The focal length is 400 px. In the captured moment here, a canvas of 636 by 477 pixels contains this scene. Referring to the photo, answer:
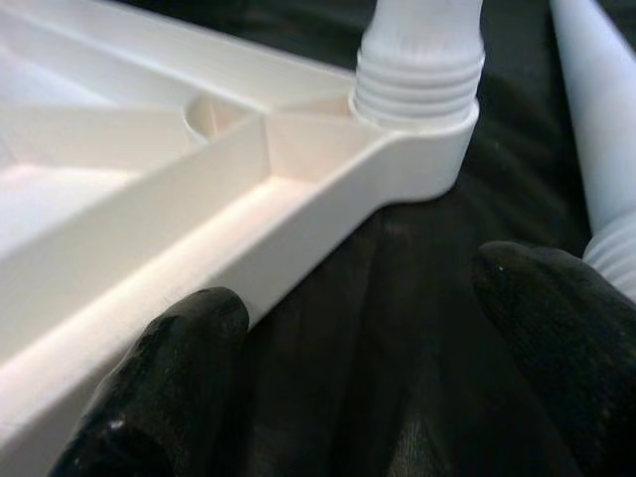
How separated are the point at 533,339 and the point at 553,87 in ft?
0.84

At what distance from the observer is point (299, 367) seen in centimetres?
11.4

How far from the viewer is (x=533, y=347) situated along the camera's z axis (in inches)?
2.88

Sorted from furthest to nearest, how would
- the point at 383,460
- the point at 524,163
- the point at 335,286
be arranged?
1. the point at 524,163
2. the point at 335,286
3. the point at 383,460

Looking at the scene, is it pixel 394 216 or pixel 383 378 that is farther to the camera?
pixel 394 216

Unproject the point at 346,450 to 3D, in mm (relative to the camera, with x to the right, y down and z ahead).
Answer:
(7, 53, 98)

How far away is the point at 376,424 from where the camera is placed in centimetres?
10.2

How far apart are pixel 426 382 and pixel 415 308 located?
0.03m

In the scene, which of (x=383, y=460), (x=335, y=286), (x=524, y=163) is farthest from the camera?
(x=524, y=163)

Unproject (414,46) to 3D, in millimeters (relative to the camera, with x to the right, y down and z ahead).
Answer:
(34, -65, 139)

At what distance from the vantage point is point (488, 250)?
9.3 centimetres

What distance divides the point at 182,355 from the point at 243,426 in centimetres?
4.1

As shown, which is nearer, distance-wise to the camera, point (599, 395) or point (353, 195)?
point (599, 395)

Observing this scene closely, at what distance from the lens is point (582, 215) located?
0.552ft

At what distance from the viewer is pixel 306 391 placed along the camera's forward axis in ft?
0.36

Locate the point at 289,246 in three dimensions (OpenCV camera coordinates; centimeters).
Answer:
(-0.8, 0.4, 11.6)

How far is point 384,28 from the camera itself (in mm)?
143

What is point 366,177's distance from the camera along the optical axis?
0.14m

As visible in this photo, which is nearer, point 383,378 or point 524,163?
point 383,378

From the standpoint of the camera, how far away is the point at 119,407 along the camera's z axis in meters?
0.06

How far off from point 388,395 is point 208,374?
0.181 ft

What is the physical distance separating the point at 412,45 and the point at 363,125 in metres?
0.03
